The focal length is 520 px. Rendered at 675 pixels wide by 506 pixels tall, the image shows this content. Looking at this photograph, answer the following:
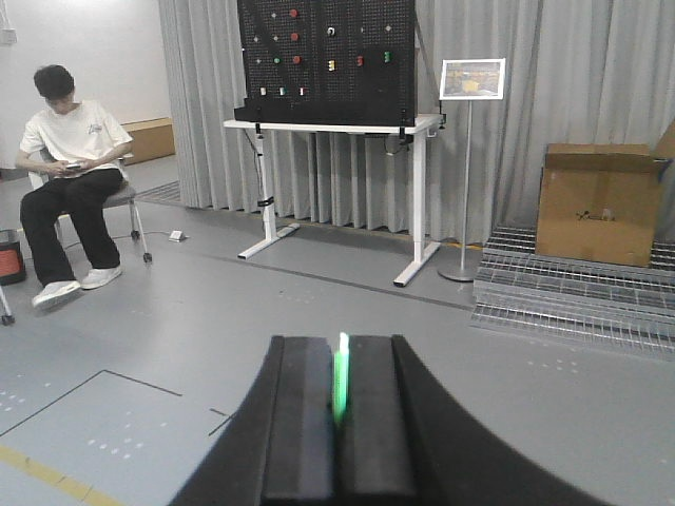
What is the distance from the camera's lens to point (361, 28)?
2425 mm

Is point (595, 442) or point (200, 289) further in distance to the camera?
point (200, 289)

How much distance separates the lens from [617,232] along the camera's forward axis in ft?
7.638

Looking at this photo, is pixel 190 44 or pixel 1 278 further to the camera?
pixel 190 44

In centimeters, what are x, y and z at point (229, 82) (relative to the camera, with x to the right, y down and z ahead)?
(-76.3, -108.8, 368.1)

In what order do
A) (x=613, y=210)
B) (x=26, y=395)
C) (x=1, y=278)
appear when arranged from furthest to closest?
(x=1, y=278), (x=613, y=210), (x=26, y=395)

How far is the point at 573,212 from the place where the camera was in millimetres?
2377

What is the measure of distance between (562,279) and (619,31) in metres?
1.274

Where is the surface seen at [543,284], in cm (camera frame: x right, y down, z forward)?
(93.7, 21.6, 238.5)

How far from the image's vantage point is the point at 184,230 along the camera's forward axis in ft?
12.114

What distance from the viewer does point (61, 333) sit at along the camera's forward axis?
2384 millimetres

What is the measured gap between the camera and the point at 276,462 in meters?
0.078

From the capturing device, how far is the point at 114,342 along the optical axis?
2.294 m

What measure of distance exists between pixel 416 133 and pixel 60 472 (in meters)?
2.033

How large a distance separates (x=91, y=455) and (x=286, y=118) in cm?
179.2

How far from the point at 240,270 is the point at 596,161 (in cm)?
188.2

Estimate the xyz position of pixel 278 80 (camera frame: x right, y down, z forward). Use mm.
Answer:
(-304, -811, 2703)

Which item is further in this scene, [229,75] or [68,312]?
[229,75]

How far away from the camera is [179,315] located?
2.489 meters

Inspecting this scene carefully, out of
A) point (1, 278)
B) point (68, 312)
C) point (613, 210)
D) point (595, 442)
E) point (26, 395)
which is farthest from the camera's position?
point (1, 278)

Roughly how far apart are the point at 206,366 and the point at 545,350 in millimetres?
1364

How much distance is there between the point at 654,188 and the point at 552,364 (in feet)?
2.913

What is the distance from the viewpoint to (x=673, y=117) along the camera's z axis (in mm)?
2503
